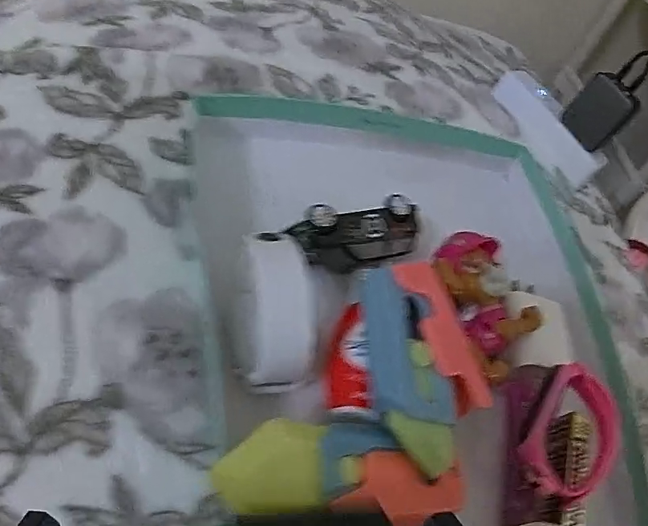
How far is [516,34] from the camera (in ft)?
1.799

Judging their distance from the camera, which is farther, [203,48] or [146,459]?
[203,48]

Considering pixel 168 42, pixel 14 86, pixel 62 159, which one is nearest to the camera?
pixel 62 159

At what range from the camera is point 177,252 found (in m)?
0.230

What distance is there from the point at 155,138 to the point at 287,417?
0.175m

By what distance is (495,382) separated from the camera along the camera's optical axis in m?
0.216

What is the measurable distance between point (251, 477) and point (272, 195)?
16.0cm

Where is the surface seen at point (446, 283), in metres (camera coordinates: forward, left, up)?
(0.235, -0.059, -0.008)

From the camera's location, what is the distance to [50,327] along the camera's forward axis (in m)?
0.190

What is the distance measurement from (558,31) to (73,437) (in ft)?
2.206

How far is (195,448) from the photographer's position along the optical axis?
0.596 ft

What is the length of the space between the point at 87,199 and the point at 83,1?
23.6cm

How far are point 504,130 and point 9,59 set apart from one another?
0.387 m

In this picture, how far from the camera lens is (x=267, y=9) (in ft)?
1.286

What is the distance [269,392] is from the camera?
0.645 ft

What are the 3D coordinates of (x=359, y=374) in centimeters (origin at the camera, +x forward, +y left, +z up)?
(19.7, -1.5, -4.5)

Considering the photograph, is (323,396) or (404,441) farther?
(323,396)

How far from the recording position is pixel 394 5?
1.567ft

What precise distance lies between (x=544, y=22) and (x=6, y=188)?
0.609m

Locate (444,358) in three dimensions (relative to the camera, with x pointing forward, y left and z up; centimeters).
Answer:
(19.7, -5.0, -3.7)

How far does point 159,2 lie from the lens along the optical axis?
1.184 feet

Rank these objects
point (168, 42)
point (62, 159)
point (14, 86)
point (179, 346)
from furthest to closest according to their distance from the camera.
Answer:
1. point (168, 42)
2. point (14, 86)
3. point (62, 159)
4. point (179, 346)

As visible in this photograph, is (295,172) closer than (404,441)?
No
